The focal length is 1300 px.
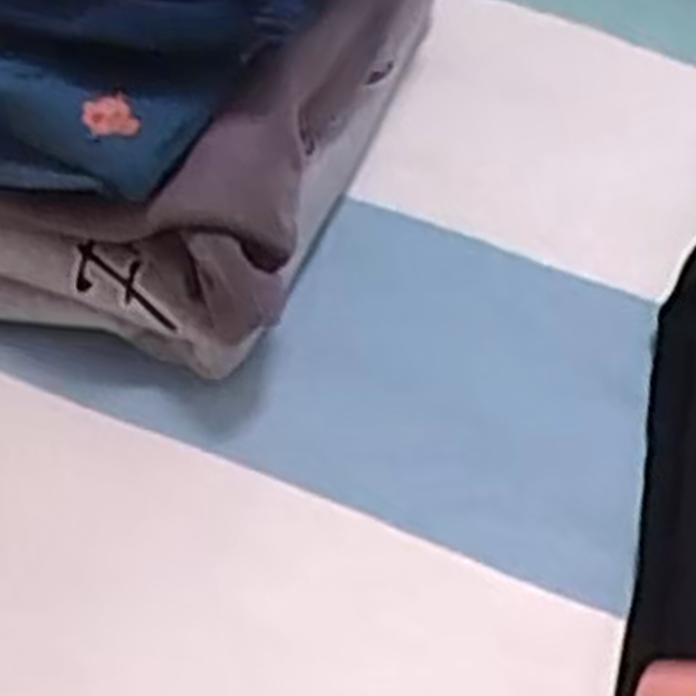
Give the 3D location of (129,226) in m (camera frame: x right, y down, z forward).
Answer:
(-0.081, -0.045, 0.483)

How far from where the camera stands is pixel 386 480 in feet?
1.685

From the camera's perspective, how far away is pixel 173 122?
480 millimetres

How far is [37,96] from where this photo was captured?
1.542ft

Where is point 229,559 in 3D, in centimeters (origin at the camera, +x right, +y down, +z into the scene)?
(-4.3, 7.7, 48.2)

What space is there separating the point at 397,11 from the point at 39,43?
0.184 m

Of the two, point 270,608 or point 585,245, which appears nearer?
point 270,608

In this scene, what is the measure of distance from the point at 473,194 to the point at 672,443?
5.97 inches

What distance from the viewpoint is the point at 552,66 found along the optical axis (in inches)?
25.53

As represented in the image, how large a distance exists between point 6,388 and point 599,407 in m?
0.244

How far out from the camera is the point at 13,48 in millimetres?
481

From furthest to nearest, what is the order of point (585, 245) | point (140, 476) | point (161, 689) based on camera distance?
1. point (585, 245)
2. point (140, 476)
3. point (161, 689)

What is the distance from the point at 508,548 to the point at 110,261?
188 mm

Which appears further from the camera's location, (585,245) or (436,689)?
(585,245)

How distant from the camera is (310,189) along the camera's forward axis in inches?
22.43

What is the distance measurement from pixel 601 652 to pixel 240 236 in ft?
0.665

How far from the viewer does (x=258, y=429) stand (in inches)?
20.21

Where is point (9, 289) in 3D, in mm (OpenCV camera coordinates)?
(-134, -23, 514)

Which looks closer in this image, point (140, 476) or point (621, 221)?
point (140, 476)

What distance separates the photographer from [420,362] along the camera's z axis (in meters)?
0.548

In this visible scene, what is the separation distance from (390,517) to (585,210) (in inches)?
7.63

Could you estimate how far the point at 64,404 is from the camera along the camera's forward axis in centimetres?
51.5

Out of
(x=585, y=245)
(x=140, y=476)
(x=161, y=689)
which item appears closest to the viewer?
(x=161, y=689)
